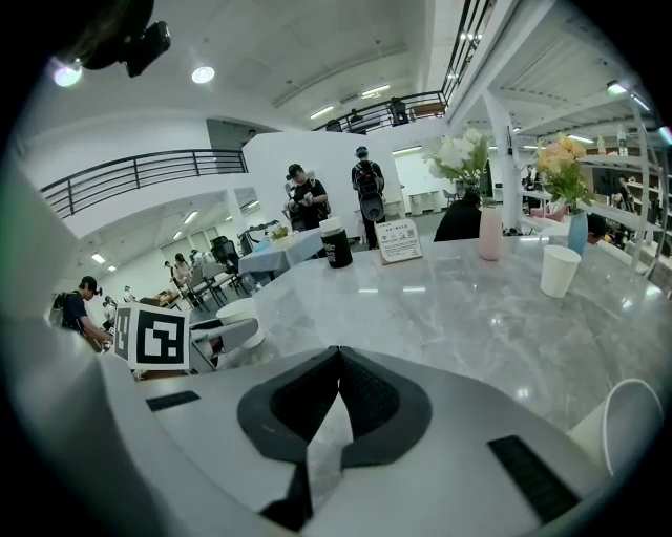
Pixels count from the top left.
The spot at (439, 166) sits twenty-nine centimetres from the camera.
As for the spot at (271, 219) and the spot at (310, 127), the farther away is the spot at (310, 127).
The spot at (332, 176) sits three hundred twenty-five centimetres from the camera.
